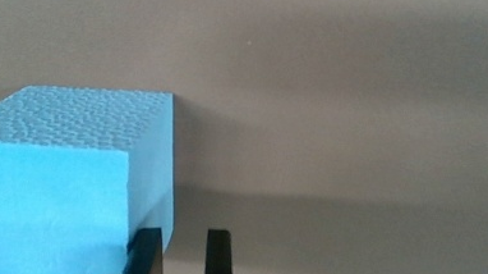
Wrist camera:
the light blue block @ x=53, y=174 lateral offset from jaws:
Left: 1.5 inches
